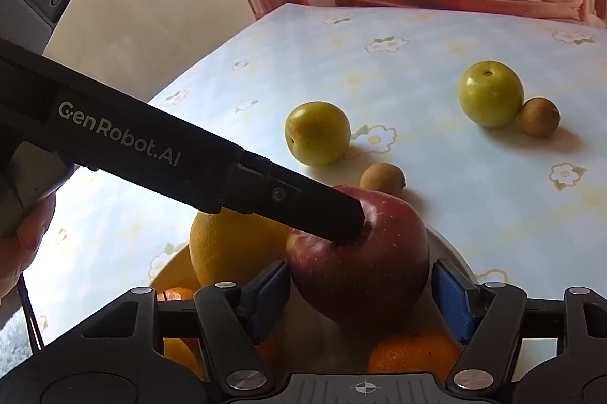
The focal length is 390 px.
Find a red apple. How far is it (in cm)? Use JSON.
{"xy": [371, 280], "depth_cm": 12.6}
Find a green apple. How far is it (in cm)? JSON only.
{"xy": [492, 94], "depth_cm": 24.3}
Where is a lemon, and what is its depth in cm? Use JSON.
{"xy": [230, 245], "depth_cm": 17.4}
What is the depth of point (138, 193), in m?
0.327
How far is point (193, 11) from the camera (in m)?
0.933
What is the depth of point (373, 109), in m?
0.321
